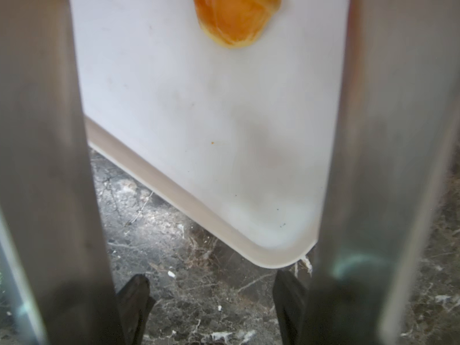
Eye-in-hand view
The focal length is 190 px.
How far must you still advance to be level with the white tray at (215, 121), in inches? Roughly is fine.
Something like 3 inches.

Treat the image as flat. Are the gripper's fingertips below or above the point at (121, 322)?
The gripper's fingertips appear above the point at (121, 322) in the image.

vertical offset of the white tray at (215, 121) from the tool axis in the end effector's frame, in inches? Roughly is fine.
Go 2 inches up.

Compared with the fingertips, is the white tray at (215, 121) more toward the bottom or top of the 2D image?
The white tray at (215, 121) is nearer the top of the 2D image than the fingertips.

